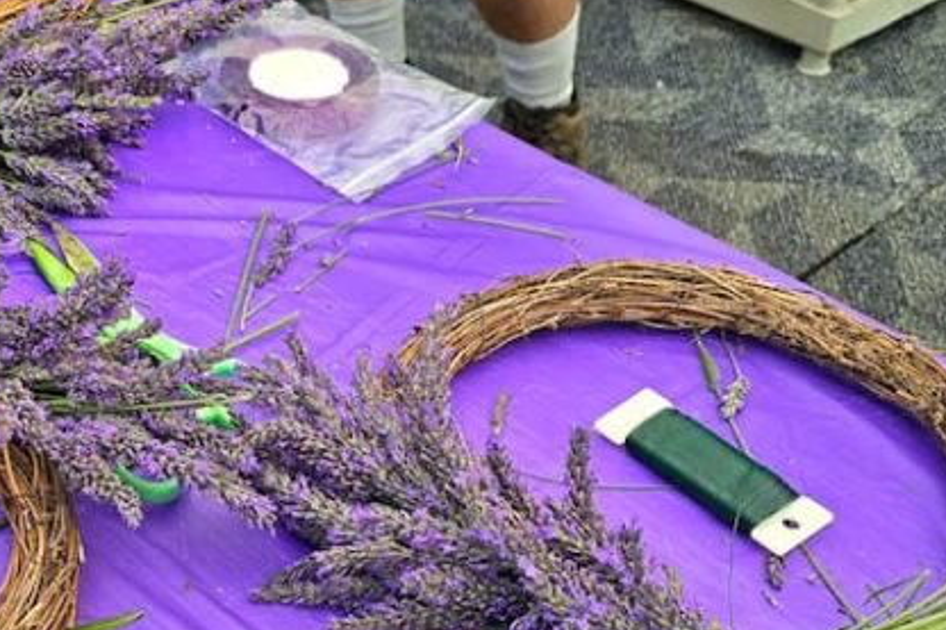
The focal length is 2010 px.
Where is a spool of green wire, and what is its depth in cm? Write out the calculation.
Location: (712, 471)
Opposite edges: (608, 410), (810, 535)
Span in the image = √((810 - 608)² + (535 - 410)²) = 238 px
True span ≈ 10.5 cm
Distance from the camera = focal length × true span / span in the image = 2010 × 10.5 / 238 = 88.7 cm
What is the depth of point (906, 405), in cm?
91.4
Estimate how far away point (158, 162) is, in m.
1.113
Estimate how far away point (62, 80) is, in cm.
110.7
